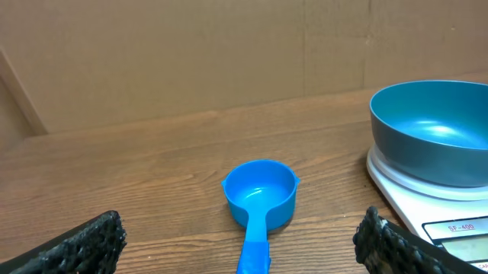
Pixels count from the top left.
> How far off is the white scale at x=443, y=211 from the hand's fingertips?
10.4 in
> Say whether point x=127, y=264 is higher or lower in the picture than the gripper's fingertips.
lower
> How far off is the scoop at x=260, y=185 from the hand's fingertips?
9.5 in
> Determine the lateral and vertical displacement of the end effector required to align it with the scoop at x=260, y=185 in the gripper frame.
right by 0.8 in, then down by 5.2 in
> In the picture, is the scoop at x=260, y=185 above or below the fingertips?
above
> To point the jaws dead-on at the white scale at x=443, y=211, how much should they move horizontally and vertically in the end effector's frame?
right by 8.1 in, then down by 4.3 in
